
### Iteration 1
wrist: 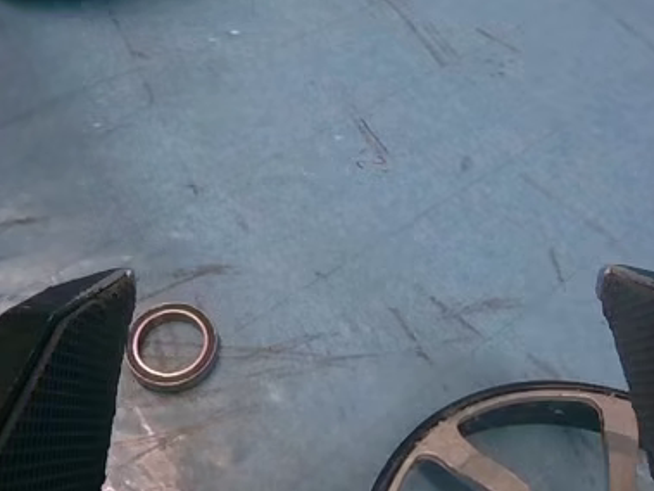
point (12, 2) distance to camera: 213 mm
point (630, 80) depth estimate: 220 mm
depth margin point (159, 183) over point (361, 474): 35 mm
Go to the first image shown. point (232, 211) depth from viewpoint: 176 mm
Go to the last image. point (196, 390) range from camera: 149 mm

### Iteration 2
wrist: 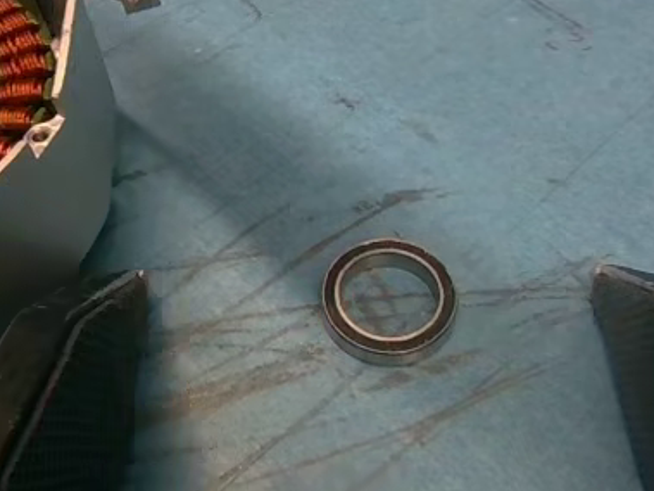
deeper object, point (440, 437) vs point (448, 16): point (448, 16)
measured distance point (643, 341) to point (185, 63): 102 mm
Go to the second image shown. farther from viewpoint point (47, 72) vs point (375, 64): point (375, 64)

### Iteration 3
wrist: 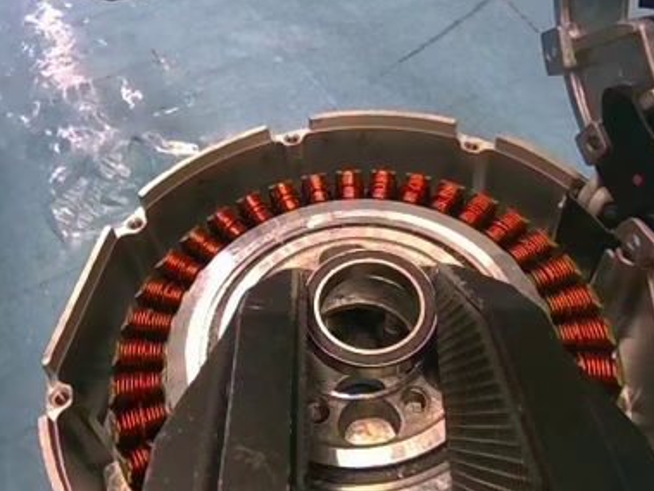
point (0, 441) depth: 129 mm
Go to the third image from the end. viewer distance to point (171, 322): 157 mm
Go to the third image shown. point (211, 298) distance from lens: 115 mm

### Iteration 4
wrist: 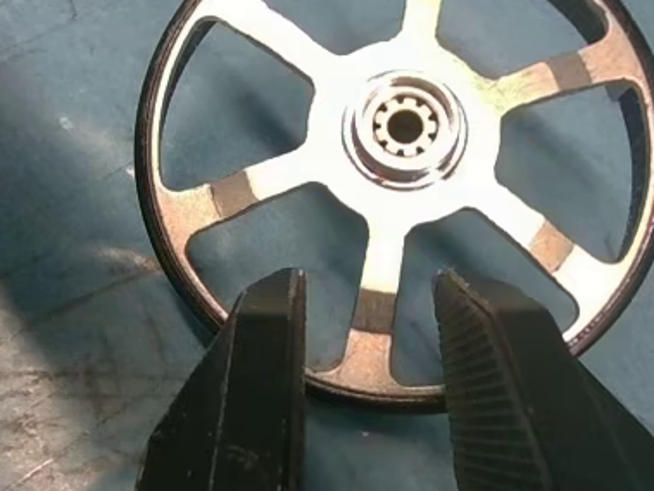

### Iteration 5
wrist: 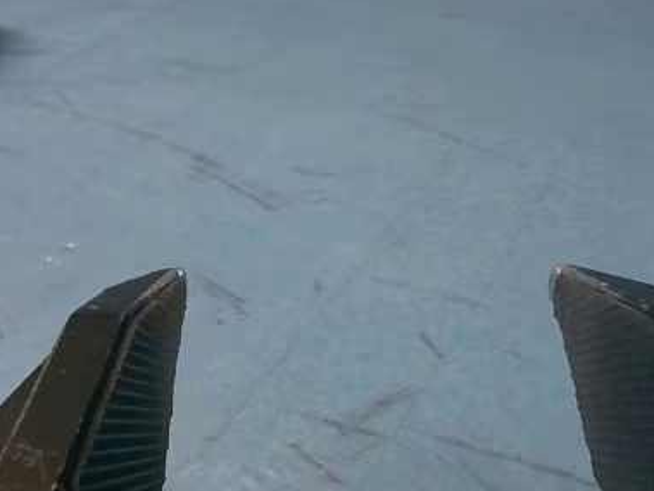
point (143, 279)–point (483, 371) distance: 102 mm
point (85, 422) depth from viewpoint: 66 mm
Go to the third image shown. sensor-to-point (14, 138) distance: 187 mm
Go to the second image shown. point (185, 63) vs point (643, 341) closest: point (643, 341)
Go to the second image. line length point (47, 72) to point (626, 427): 100 mm
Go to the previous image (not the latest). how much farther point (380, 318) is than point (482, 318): 22 mm
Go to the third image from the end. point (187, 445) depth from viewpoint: 67 mm
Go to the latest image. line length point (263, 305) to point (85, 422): 125 mm
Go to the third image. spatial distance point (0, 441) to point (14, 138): 93 mm
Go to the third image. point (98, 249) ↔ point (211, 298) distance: 20 mm
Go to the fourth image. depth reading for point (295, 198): 130 mm
